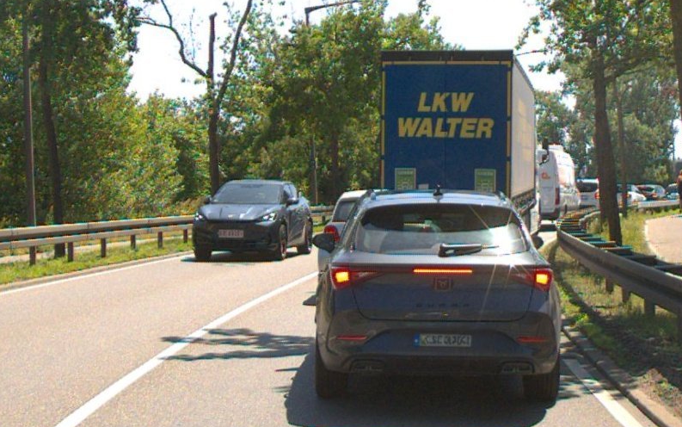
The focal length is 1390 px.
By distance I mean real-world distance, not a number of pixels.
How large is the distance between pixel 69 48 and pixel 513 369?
770 inches

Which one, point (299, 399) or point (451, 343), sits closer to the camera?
point (451, 343)

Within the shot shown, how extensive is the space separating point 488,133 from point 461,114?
627 millimetres

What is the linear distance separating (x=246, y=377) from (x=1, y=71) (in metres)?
32.5

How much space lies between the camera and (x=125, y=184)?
42859 millimetres

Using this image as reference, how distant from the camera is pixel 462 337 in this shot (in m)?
8.97

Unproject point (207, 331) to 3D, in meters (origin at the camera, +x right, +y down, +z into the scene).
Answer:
(-1.39, 1.16, 14.49)

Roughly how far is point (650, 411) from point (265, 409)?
102 inches

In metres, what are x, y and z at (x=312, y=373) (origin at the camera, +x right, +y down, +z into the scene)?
(-0.23, 1.24, 11.37)

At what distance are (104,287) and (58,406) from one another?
11.2m

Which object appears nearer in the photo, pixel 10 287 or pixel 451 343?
pixel 451 343

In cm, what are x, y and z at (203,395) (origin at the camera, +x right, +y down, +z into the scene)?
(-98, 123, 988)

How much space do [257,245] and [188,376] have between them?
17.8 meters

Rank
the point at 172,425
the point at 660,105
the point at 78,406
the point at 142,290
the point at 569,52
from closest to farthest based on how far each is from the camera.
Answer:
the point at 172,425 → the point at 78,406 → the point at 142,290 → the point at 569,52 → the point at 660,105

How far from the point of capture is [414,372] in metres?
9.04

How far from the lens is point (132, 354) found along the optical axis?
1239cm

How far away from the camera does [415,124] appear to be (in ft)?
88.3

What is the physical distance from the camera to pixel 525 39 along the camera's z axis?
25.4 m

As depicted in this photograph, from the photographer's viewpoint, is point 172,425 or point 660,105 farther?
point 660,105

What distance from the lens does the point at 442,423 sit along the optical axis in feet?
29.3

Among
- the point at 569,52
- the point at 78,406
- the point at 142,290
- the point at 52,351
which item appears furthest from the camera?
the point at 569,52

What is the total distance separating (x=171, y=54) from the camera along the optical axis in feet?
126

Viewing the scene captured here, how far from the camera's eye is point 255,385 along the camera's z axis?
34.6ft
